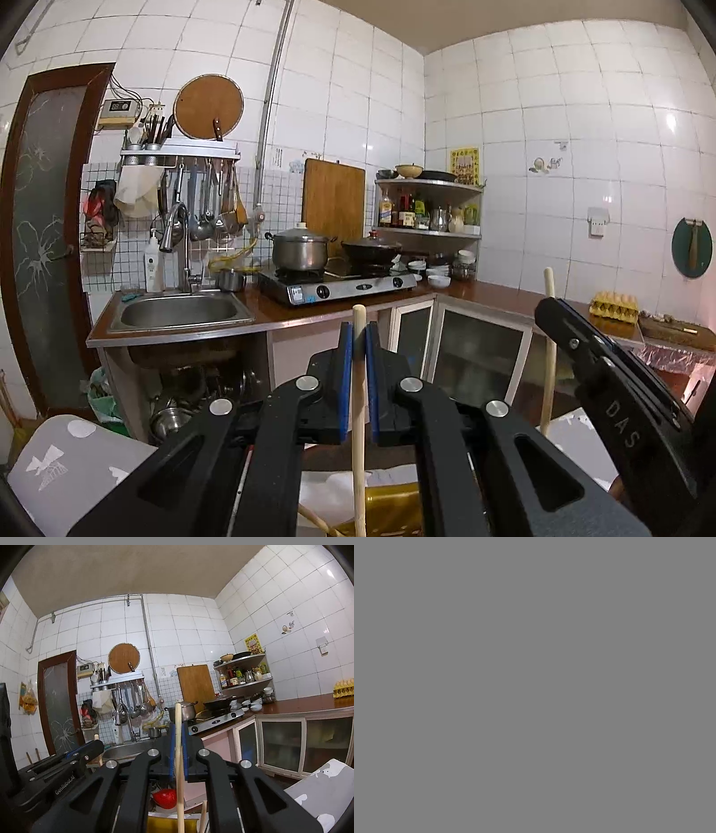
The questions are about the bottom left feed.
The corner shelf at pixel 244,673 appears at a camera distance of one thousand six hundred seventeen millimetres.
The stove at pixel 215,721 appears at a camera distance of one thousand one hundred twenty-three millimetres.
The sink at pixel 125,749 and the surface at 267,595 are two thousand three hundred fifty millimetres apart.
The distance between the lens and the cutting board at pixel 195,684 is one thousand six hundred sixty millimetres.
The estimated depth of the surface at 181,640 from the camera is one thousand seven hundred twenty-two millimetres.
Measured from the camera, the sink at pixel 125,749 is one thousand sixteen millimetres away.
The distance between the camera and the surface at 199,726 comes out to one thousand fifty-nine millimetres.
